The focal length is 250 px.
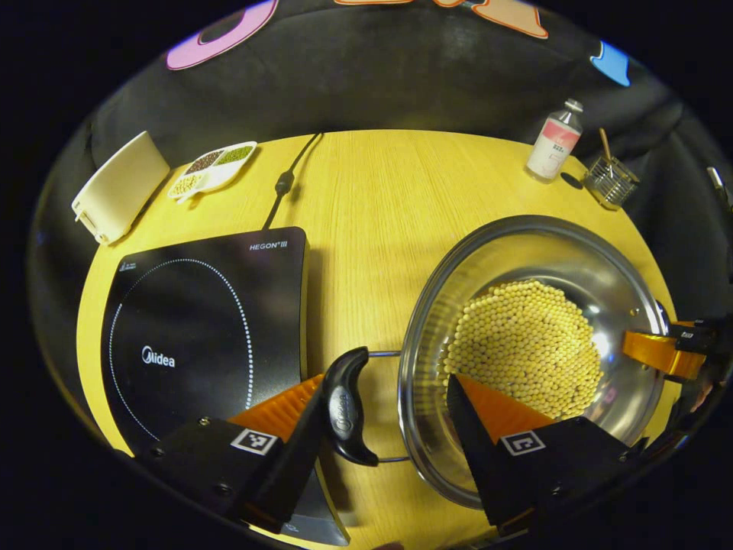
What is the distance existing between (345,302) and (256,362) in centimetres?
9.6

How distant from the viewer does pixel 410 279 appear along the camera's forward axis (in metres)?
0.22

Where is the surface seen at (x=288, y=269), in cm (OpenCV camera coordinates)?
(-5.8, -0.5, 17.5)

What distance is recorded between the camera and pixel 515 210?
0.26m

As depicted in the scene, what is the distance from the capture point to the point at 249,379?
0.13 meters

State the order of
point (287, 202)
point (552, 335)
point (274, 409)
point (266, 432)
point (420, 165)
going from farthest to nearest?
point (420, 165)
point (287, 202)
point (552, 335)
point (274, 409)
point (266, 432)

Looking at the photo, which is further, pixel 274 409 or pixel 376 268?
pixel 376 268

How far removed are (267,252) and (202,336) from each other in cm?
9.1

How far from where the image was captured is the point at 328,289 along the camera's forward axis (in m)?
0.21

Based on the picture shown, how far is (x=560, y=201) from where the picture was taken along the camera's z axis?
27.7cm

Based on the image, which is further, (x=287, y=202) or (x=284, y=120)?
(x=284, y=120)

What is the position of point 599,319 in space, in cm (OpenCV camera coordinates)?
(22.1, 4.8, 14.9)

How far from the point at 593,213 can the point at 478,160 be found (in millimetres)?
234

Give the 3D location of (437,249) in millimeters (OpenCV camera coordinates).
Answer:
(71, -29, 234)

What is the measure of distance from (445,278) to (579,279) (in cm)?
14.7

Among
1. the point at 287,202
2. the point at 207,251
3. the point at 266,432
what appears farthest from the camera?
the point at 287,202

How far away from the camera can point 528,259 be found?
171 millimetres

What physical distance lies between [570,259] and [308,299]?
23.5 centimetres

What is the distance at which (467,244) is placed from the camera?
144 mm

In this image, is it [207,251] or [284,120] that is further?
[284,120]

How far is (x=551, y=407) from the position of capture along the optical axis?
13.0 cm

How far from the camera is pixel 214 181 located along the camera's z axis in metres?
0.30

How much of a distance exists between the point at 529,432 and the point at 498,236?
0.452 feet
